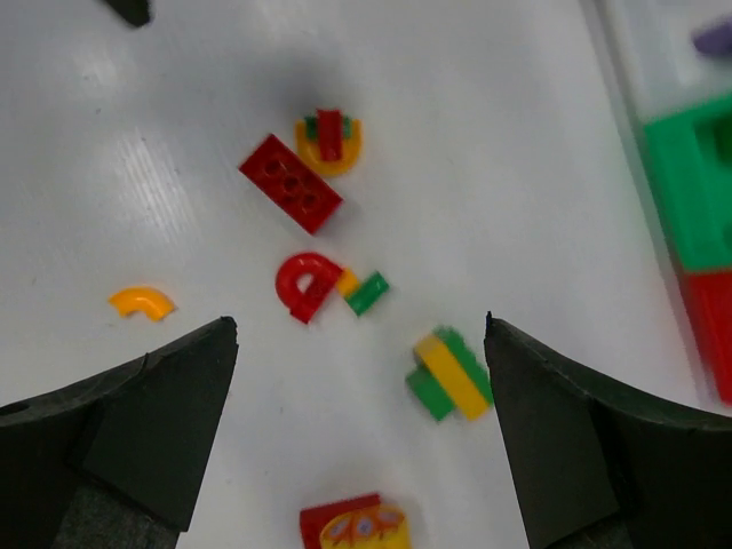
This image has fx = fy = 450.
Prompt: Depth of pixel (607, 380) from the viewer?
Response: 92 mm

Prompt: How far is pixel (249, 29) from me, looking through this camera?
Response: 314 mm

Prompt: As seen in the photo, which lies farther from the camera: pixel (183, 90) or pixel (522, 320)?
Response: pixel (522, 320)

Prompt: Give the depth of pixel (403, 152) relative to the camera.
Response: 335 mm

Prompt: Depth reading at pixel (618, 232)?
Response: 364 mm

